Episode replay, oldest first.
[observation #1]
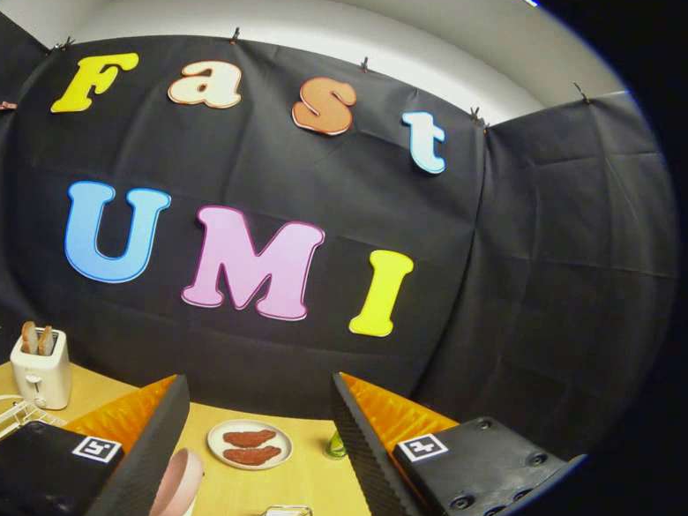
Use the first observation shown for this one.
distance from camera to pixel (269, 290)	75.5 cm
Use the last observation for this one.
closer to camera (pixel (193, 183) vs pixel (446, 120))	pixel (193, 183)
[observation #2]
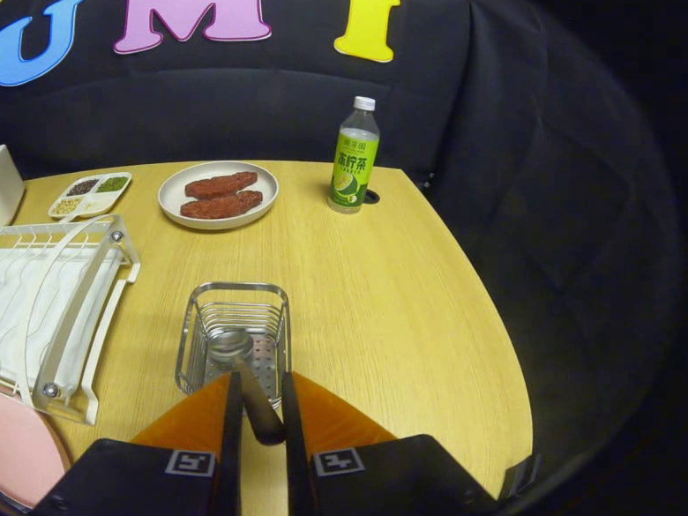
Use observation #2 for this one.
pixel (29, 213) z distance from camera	30.7 cm
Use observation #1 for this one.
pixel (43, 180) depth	47.1 cm
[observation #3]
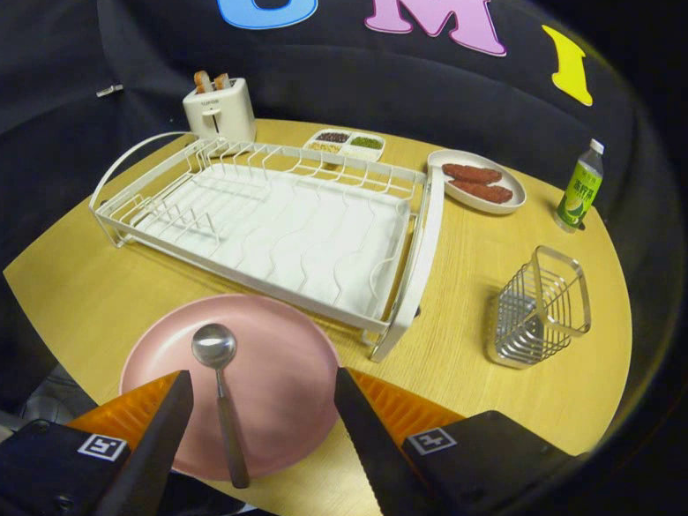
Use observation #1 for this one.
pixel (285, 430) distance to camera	60.7 cm
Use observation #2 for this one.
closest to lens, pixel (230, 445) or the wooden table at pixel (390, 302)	pixel (230, 445)
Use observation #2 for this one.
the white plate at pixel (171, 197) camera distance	39.5 cm
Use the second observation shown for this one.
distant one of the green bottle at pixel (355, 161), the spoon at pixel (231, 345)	the green bottle
